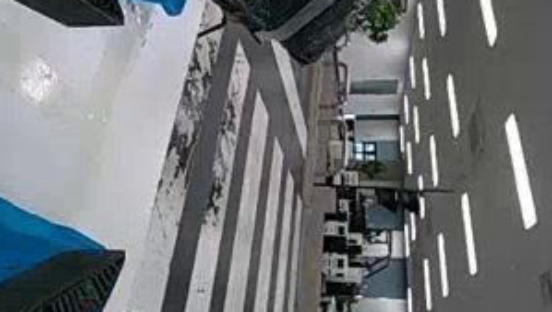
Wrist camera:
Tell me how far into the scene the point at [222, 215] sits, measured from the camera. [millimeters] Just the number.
3106
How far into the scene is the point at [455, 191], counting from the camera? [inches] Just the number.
274.3
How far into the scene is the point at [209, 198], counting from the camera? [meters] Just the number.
2.847
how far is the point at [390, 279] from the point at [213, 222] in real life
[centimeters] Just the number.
902.6
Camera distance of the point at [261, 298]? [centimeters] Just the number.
425.4
